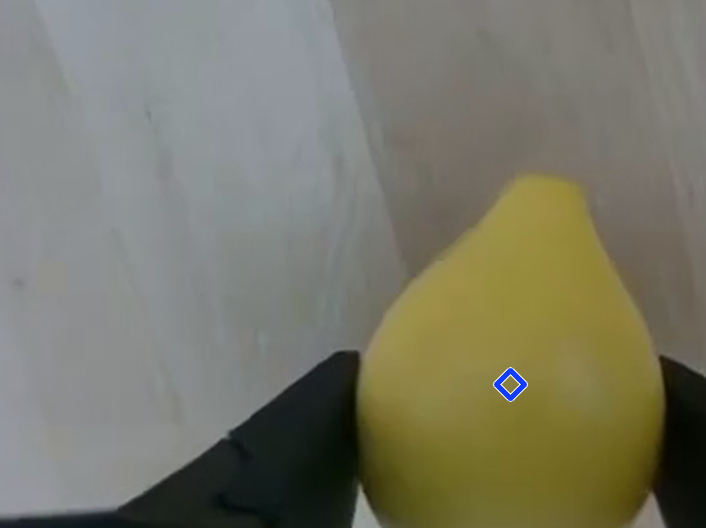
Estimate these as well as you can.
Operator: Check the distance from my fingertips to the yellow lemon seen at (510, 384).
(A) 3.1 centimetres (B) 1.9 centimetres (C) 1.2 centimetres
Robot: (A)
